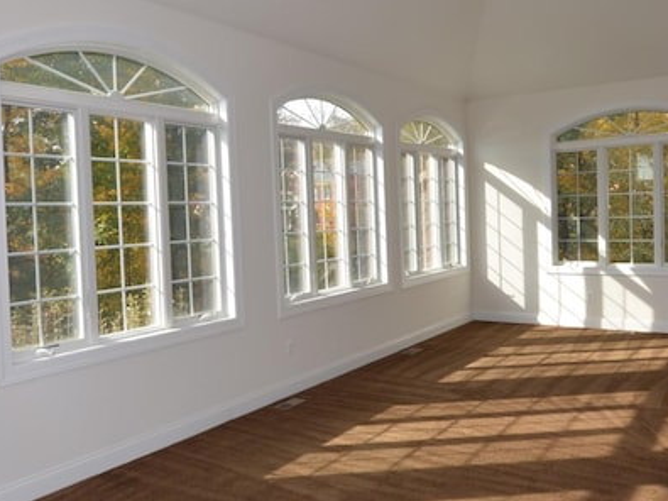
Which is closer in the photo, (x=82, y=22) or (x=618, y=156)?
(x=82, y=22)

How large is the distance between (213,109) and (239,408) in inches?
85.1

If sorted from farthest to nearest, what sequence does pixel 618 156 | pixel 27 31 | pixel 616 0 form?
pixel 618 156, pixel 616 0, pixel 27 31

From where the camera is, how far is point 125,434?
4.19 meters

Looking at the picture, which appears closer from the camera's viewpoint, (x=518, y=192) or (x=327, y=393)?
(x=327, y=393)

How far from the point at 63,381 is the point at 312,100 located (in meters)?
3.25

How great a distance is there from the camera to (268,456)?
424 cm

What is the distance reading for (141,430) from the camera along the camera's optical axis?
14.0 ft

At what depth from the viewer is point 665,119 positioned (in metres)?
7.60

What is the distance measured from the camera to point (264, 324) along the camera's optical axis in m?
5.31

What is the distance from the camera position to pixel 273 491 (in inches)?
146

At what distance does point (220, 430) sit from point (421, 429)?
53.7 inches

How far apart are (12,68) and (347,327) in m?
3.64

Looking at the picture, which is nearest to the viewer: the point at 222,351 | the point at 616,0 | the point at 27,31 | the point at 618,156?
the point at 27,31

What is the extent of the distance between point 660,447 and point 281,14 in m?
3.88

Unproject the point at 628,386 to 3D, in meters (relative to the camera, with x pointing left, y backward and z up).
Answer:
(-2.34, -5.60, -1.08)

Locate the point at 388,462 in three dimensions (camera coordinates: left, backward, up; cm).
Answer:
(-32, -412, -125)

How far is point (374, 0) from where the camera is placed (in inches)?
223

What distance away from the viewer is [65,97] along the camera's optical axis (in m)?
3.92

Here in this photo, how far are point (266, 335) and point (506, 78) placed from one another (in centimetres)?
453

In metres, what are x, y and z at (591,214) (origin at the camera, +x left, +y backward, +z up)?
(-2.98, -8.13, 0.42)

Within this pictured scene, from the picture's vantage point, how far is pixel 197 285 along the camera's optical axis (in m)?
4.87

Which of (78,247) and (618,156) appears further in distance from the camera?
(618,156)
